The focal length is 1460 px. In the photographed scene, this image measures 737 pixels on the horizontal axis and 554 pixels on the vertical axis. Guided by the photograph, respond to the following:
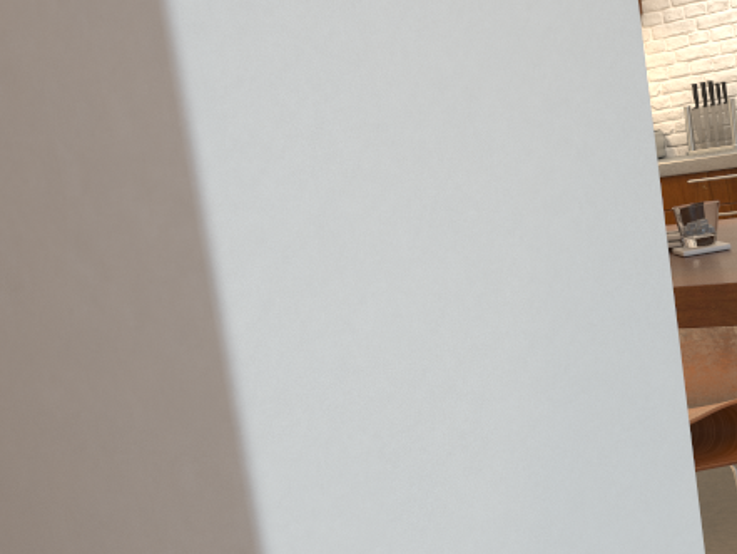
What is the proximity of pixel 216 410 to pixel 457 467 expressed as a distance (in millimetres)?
188

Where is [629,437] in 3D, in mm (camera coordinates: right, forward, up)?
(184, 1052, -115)

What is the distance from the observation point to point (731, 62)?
8.12 meters

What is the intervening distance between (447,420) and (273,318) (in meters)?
0.16

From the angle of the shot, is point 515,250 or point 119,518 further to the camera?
point 515,250

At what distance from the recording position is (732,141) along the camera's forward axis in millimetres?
8059

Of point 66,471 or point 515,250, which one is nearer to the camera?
point 66,471

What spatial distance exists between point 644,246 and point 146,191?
426 mm

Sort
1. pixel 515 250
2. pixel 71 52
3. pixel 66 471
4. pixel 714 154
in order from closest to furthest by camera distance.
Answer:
pixel 71 52
pixel 66 471
pixel 515 250
pixel 714 154

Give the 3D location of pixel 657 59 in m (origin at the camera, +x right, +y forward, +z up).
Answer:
(1.58, 8.40, 1.18)

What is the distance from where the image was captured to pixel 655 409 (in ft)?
3.54

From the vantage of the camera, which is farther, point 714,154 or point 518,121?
point 714,154

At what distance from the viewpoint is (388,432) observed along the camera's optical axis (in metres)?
0.86

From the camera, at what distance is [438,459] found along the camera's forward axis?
90 cm

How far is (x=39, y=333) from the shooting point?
885 mm

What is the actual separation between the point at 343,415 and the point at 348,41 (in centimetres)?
21

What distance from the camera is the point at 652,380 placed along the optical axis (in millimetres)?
1079

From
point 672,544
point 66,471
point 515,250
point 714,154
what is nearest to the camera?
point 66,471

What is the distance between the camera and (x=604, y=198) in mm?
1044

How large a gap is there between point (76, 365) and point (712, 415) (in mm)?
2097

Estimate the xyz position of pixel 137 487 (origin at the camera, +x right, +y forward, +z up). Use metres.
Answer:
(-0.14, 0.85, -0.12)

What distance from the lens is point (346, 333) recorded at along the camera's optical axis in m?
0.84

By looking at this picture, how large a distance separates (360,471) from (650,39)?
7.84 metres
